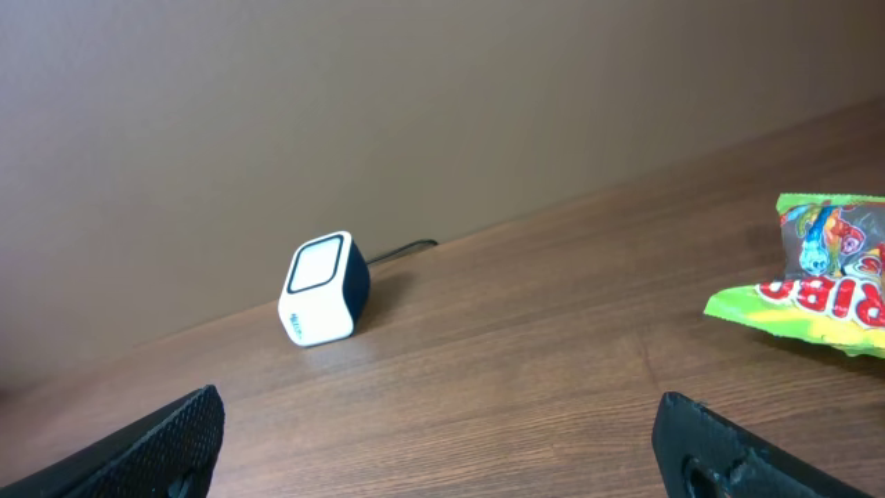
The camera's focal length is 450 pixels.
**Distance, please: fingertips to the white barcode scanner. In cm, please.**
Around 42.7 centimeters, I'd say.

